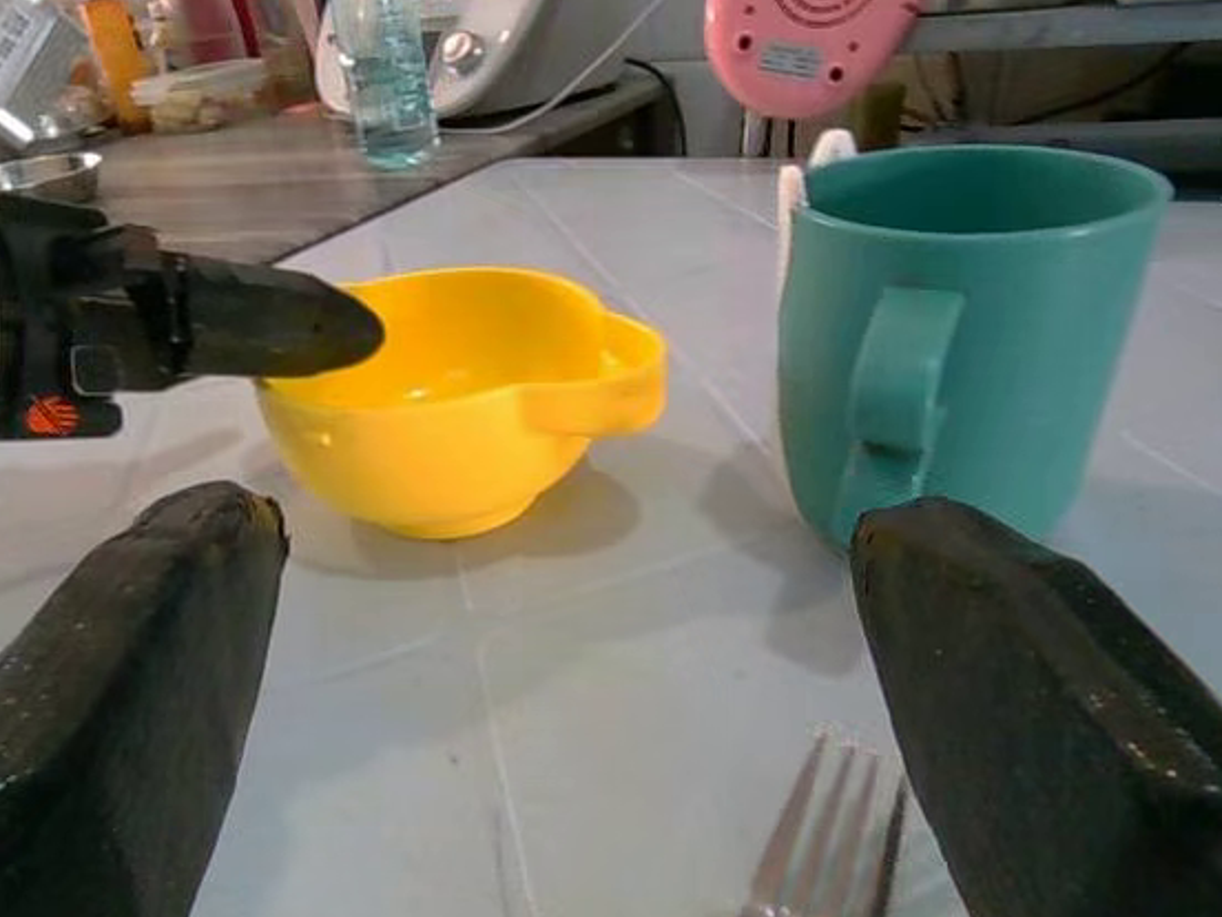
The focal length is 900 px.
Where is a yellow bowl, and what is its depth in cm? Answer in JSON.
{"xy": [501, 368], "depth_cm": 31.2}
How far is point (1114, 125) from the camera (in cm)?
47.2
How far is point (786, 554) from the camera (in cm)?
25.0
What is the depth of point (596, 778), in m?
0.192
